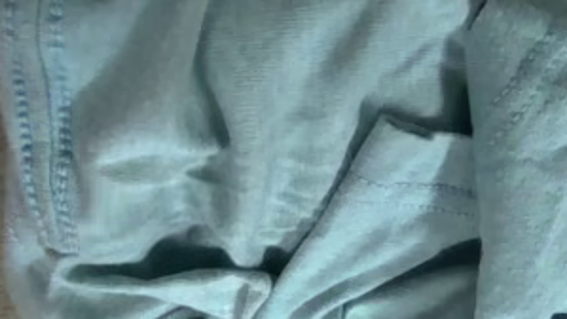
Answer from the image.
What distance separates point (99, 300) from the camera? 16.1 cm
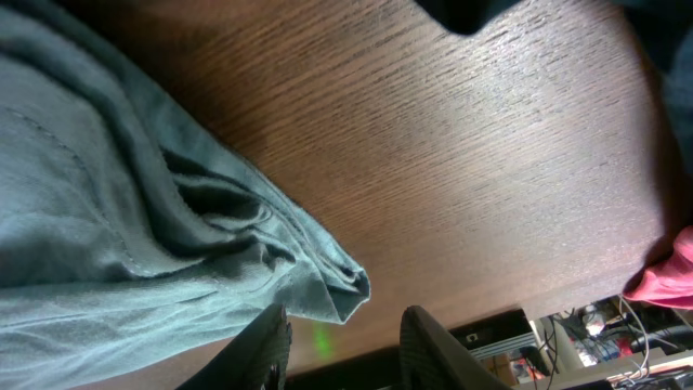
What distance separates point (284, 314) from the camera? 9.0 cm
